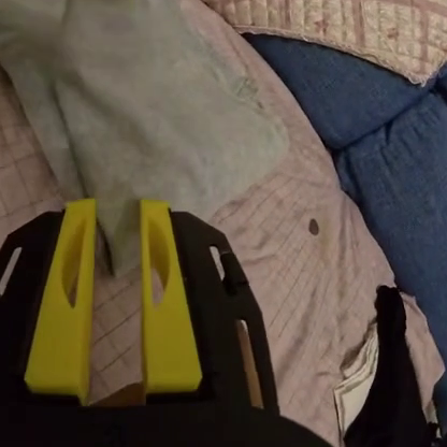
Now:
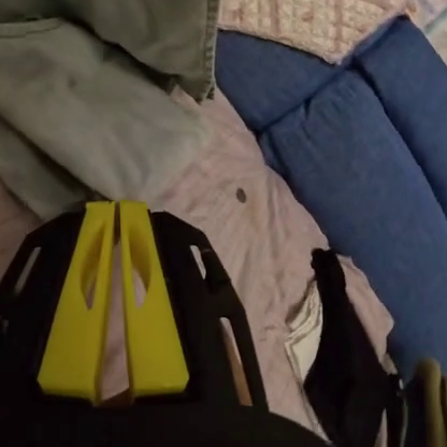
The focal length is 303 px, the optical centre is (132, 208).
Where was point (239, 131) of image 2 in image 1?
[316, 152]
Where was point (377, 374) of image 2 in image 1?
[418, 422]
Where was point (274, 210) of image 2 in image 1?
[345, 243]
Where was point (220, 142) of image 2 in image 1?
[297, 165]
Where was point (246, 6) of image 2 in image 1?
[330, 18]
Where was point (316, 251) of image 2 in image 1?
[381, 289]
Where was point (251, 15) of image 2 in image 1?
[335, 28]
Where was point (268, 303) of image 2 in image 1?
[326, 346]
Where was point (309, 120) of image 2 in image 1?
[390, 146]
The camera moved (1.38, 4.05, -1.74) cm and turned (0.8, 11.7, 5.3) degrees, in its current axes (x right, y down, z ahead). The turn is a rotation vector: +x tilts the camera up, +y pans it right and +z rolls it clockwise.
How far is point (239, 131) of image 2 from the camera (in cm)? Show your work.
Match in image 1: (316, 152)
Lens distortion: too large to triangulate
Depth by eye ≈ 75.2 cm
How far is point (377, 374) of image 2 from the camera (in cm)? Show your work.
Match in image 1: (418, 422)
Lens distortion: too large to triangulate
Depth by eye ≈ 53.0 cm
